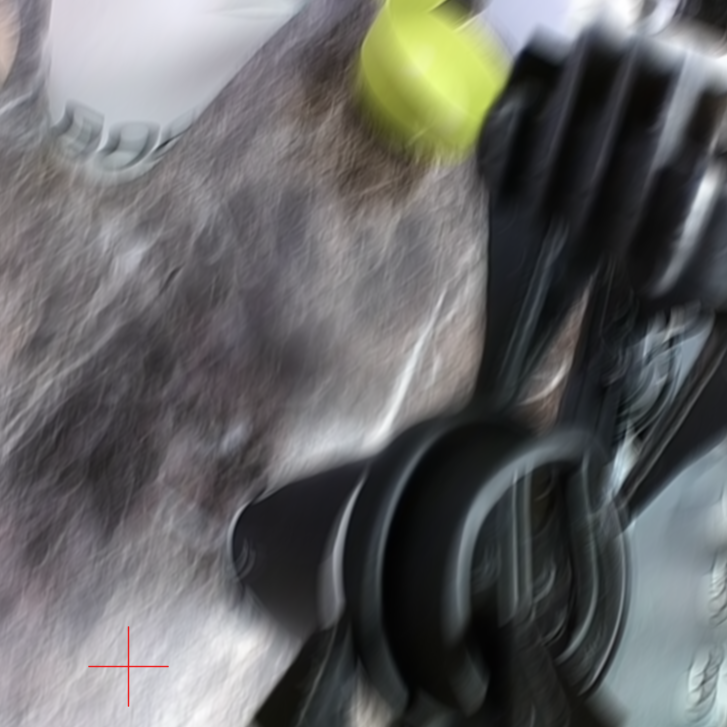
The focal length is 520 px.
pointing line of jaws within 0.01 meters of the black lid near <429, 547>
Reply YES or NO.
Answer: NO
